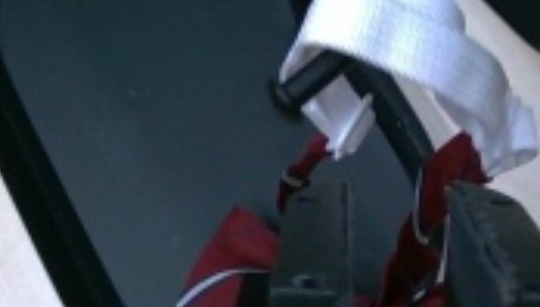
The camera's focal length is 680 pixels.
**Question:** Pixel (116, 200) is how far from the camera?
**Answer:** 30.1 centimeters

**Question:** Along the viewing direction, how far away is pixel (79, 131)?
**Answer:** 31.4 centimeters

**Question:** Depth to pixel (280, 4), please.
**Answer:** 31.6 centimeters

